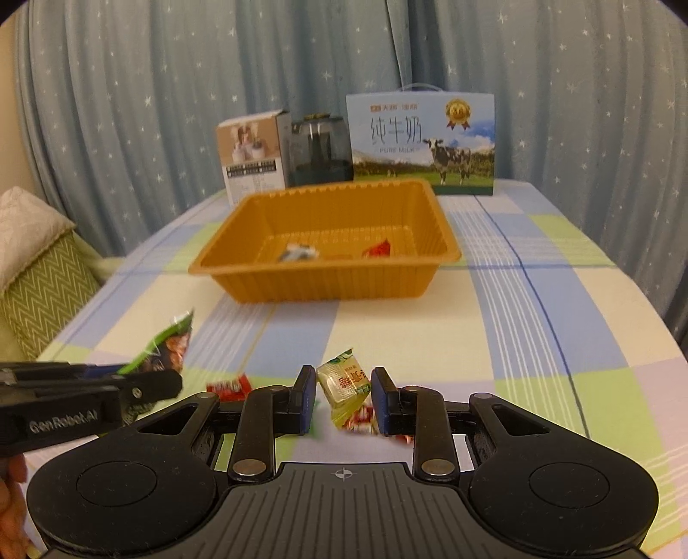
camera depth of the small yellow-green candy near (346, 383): 13.9 centimeters
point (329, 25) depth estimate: 60.5 centimeters
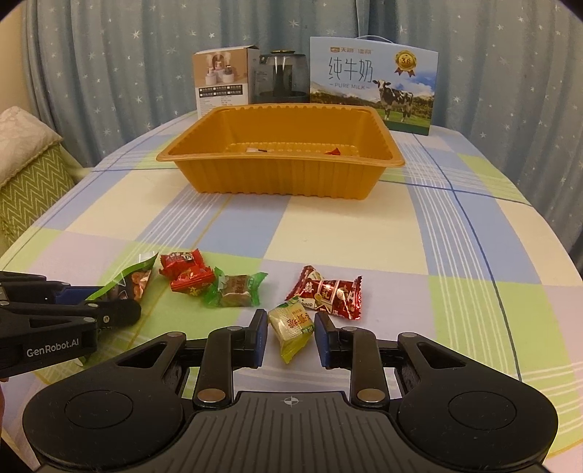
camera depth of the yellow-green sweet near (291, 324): 14.1 centimeters
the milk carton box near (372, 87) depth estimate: 48.2 centimeters
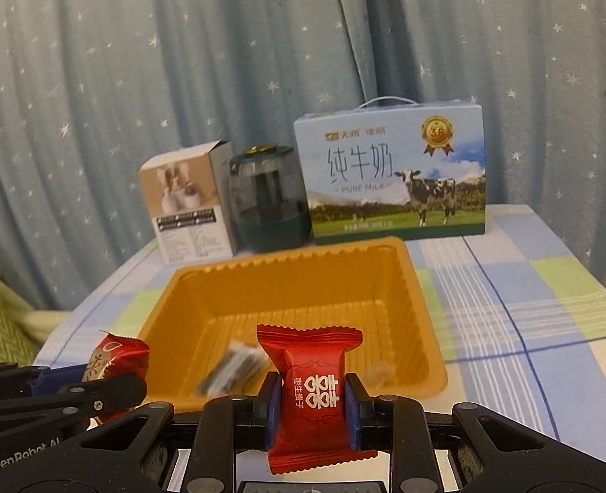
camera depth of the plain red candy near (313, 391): 12.4 centimeters
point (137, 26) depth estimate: 64.4 centimeters
